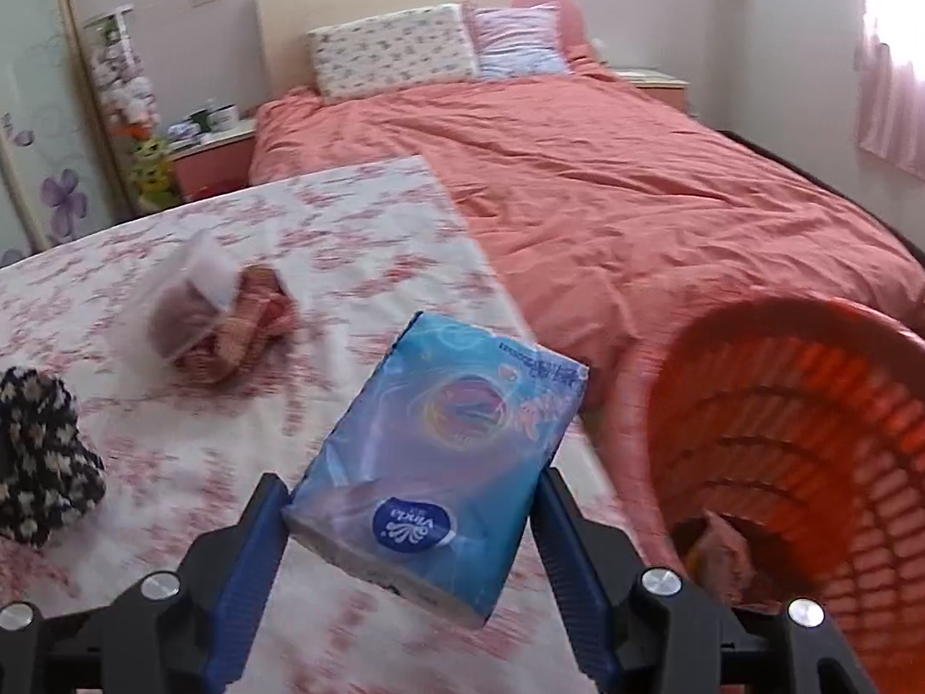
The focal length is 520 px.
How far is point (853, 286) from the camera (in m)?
0.680
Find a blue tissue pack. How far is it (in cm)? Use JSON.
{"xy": [445, 454], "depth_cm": 11.7}
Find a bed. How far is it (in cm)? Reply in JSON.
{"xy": [628, 187], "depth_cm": 102.6}
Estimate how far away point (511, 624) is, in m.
0.151
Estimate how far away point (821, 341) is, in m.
0.274
